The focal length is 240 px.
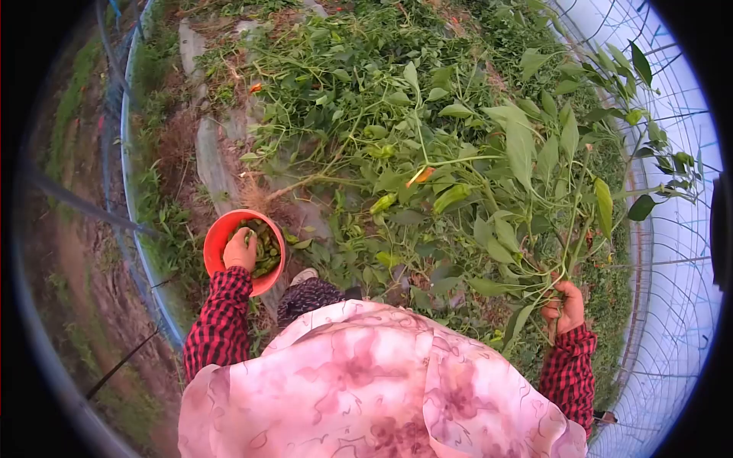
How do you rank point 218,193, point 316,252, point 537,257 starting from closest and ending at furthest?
1. point 537,257
2. point 316,252
3. point 218,193

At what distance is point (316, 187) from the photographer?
1.133 m

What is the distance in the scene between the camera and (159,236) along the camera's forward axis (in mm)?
722

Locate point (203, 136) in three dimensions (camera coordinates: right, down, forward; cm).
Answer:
(-85.8, -49.0, 92.2)

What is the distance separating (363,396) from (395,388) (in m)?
0.027

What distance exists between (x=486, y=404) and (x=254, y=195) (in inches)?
38.61

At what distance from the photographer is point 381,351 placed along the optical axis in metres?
0.199

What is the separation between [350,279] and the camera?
3.758 feet

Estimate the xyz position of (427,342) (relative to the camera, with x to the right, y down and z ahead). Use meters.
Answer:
(0.057, 0.110, 0.210)

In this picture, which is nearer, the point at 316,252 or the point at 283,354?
the point at 283,354

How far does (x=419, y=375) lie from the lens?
172mm

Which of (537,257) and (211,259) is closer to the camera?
(537,257)

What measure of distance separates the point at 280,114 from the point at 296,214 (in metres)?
0.501

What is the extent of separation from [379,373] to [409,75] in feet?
1.547

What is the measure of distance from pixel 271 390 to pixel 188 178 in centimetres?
121.4

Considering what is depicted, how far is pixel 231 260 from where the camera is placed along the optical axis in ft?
1.395

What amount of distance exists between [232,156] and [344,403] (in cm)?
125.4

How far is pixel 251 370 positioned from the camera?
17.4cm

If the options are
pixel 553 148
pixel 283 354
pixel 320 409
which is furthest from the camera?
pixel 553 148

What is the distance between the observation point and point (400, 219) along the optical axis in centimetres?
66.8

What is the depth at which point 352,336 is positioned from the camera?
0.202 metres

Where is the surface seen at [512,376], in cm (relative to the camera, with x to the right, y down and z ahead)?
(14.7, 14.9, 17.5)

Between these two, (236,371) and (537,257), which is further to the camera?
(537,257)
